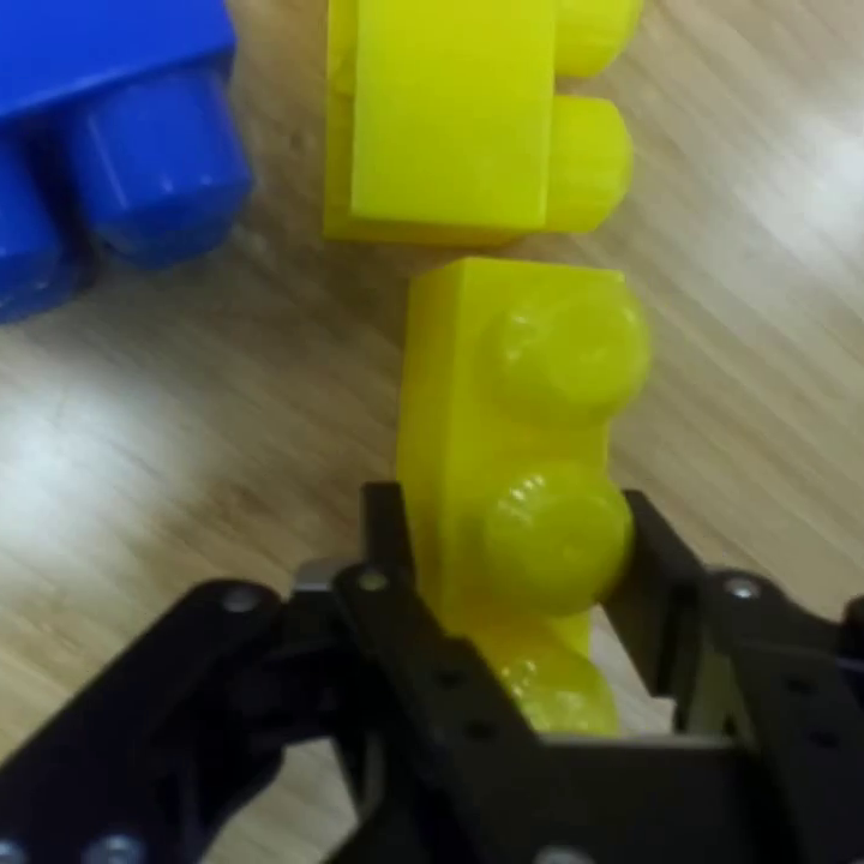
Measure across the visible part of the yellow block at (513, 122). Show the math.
Physical size ≈ 5.6 cm
Opposite edges: (328, 122), (622, 122)
Size in pixels = 622 - 328 = 294 px
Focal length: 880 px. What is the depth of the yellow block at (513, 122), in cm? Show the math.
Distance = focal length * physical size / size in pixels = 880 * 5.6 / 294 = 16.8 cm
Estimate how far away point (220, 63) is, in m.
0.12
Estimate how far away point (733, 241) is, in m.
0.20
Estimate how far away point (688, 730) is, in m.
0.13
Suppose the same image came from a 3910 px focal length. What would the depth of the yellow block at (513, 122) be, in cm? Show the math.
Distance = focal length * physical size / size in pixels = 3910 * 5.6 / 294 = 74.5 cm
